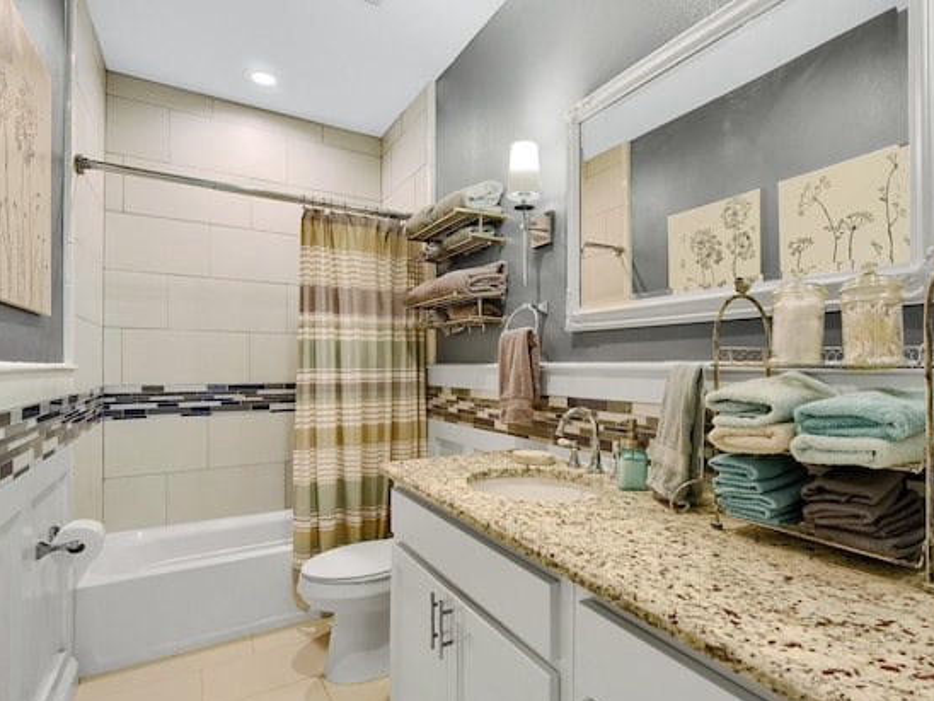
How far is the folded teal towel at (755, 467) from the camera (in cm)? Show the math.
Endpoints: (710, 466), (802, 468)
Physical size: about 16.2 cm
Size in the image = sqrt((802 - 710)^2 + (468 - 466)^2) = 92 px
Focal length: about 520 px
Distance = focal length * physical size / size in the image = 520 * 16.2 / 92 = 91.6 cm
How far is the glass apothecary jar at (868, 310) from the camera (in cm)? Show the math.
Endpoints: (870, 266), (872, 366)
Physical size: about 17.0 cm
Size in the image = sqrt((872 - 870)^2 + (366 - 266)^2) = 100 px
Distance = focal length * physical size / size in the image = 520 * 17.0 / 100 = 88.4 cm
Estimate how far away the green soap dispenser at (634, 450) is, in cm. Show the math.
Endpoints: (632, 418), (632, 491)
Physical size: about 18.2 cm
Size in the image = 491 - 418 = 73 px
Distance = focal length * physical size / size in the image = 520 * 18.2 / 73 = 129.6 cm
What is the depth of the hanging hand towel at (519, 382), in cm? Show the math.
Endpoints: (519, 327), (519, 425)
Physical size: about 32.5 cm
Size in the image = 425 - 327 = 98 px
Distance = focal length * physical size / size in the image = 520 * 32.5 / 98 = 172.4 cm
